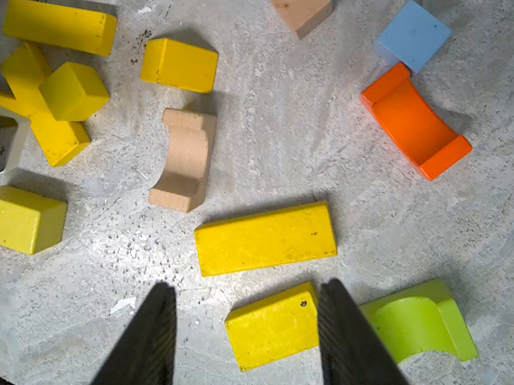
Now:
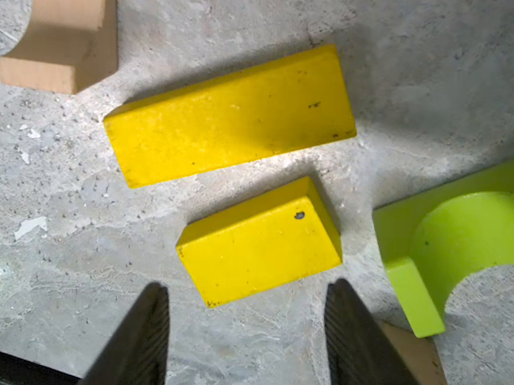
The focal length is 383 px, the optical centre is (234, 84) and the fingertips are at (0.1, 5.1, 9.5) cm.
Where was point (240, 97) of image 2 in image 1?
[274, 224]
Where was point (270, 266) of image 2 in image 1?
[283, 340]
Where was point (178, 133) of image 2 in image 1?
[237, 243]
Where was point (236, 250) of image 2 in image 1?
[263, 327]
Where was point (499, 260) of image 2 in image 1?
[425, 347]
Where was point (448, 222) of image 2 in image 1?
[392, 317]
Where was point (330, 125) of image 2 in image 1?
[322, 246]
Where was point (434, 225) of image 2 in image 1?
[383, 317]
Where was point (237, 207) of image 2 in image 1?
[264, 300]
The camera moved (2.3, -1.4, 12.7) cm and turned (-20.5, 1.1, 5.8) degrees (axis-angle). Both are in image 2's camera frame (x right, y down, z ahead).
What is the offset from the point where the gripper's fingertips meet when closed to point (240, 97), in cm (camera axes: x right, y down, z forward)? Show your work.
Same point in image 1: (274, 224)
Lens distortion: small
Corrected for the turn = (274, 224) rotated by (20.5, -1.1, -5.8) degrees = (271, 77)
Parallax in x = 271 - 240 = 31 px
Pixels from centre = 271 - 234 = 37 px
Depth = (focal length * move right - pixels from centre * move ahead) / parallax = (383 * 2.3 - 37 * 12.7) / 31 = (880.9 - 469.9) / 31 = 411 / 31 = 13.3 cm
Right of the camera = (x - centre x) * depth / focal length = (240 - 234) * 13.3 / 383 = 0.2 cm
Down from the camera = (y - centre y) * depth / focal length = (97 - 84) * 13.3 / 383 = 0.5 cm
Offset = (right, down, depth) - fingertips = (0.2, 0.5, 13.3) - (0.1, 5.1, 9.5) = (0.1, -4.6, 3.8) cm
If I closed now, would that point be between the fingertips? no
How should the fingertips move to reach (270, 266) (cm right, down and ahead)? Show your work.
Same point in image 1: (283, 340)
Lens distortion: small, but non-square pixels can throw off triangulation
Depth ~ 15.2 cm
Right of the camera ~ 1.4 cm
Down from the camera ~ 6.8 cm
Offset = (right, down, depth) - fingertips = (1.4, 6.8, 15.2) - (0.1, 5.1, 9.5) = (1.3, 1.7, 5.7) cm
If I closed now, would that point be between the fingertips? no
